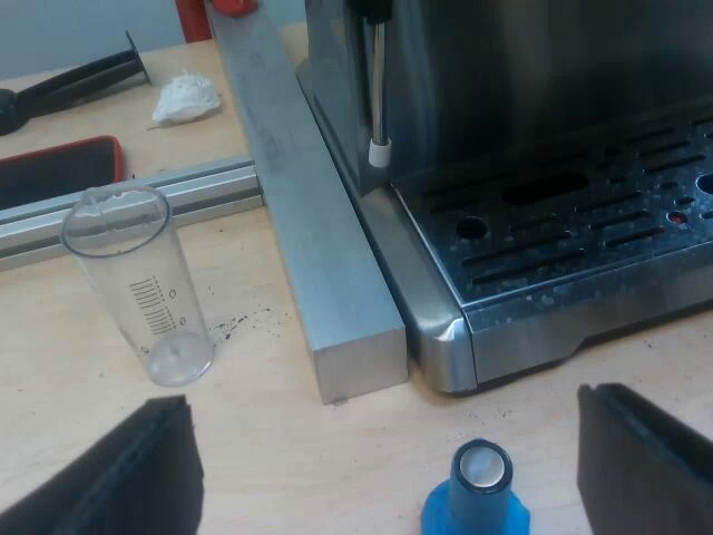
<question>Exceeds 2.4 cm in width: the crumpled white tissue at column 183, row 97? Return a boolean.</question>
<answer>true</answer>
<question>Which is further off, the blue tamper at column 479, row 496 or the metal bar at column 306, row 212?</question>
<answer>It would be the metal bar.</answer>
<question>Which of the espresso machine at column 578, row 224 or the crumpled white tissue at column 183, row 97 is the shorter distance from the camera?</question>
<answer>The espresso machine.</answer>
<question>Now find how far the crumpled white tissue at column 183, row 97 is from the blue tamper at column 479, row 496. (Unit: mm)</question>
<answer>Straight line: 430 mm.</answer>
